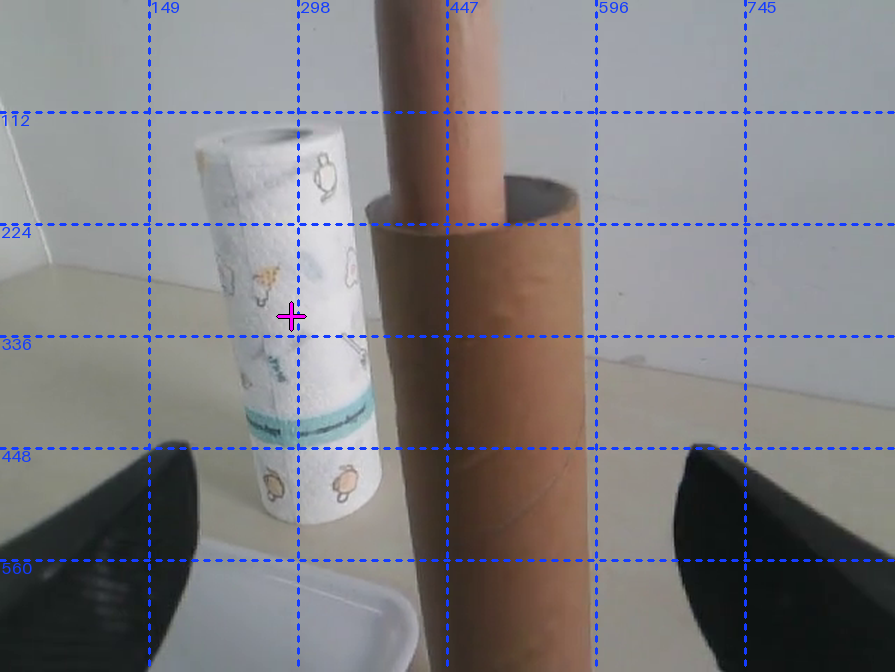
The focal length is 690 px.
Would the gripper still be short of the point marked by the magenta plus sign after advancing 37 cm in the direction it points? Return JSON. {"value": false}
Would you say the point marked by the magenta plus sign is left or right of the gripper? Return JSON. {"value": "left"}
